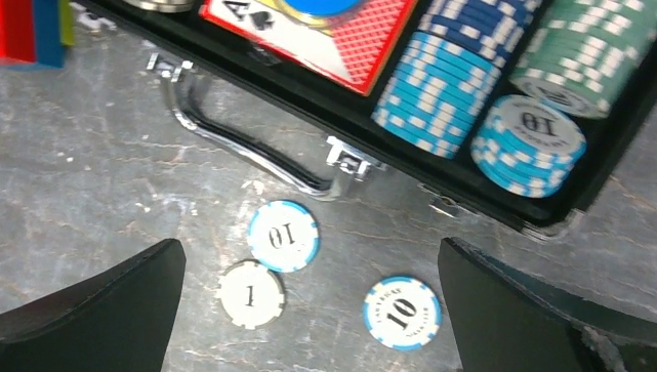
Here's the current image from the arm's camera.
<question>the depth at the spot at pixel 168,72? Round it.</question>
<answer>22 centimetres or so.</answer>
<question>Please tell me the depth of the spot at pixel 619,12 as seen from the camera. Round it.</question>
<answer>About 16 centimetres from the camera.</answer>
<question>The spot at pixel 67,215 or the spot at pixel 255,88: which one is nearer the camera?</question>
<answer>The spot at pixel 255,88 is closer.</answer>
